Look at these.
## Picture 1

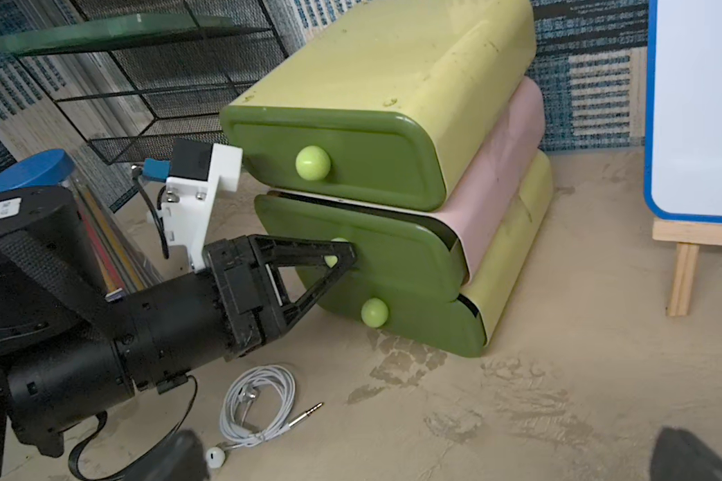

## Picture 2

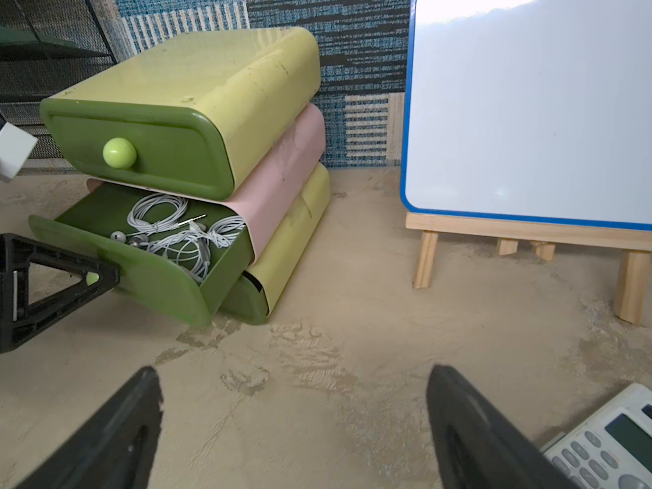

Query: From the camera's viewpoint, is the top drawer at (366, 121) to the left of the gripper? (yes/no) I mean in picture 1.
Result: yes
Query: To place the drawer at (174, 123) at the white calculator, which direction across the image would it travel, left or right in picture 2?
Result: right
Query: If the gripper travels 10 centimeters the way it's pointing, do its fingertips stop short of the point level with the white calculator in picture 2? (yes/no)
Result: no
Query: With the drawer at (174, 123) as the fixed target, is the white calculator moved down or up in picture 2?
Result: up
